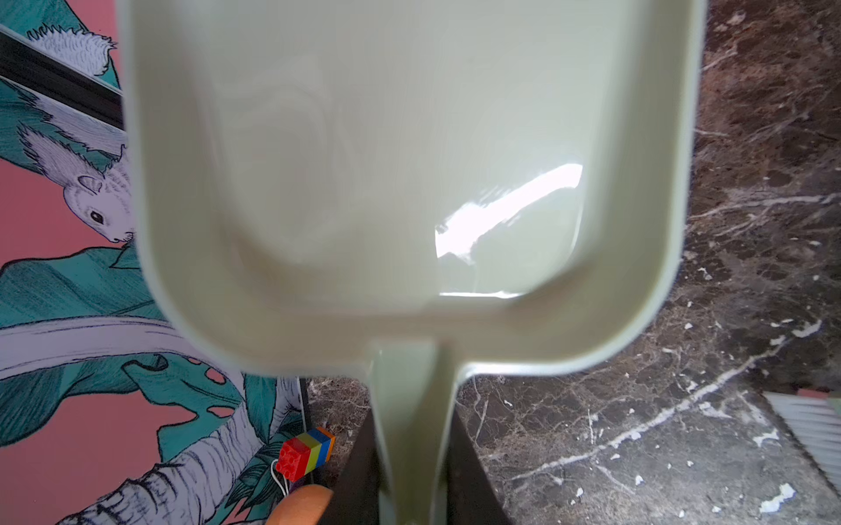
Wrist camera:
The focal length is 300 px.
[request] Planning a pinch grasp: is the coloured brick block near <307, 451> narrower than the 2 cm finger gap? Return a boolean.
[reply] false
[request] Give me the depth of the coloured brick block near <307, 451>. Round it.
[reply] Around 38 cm.
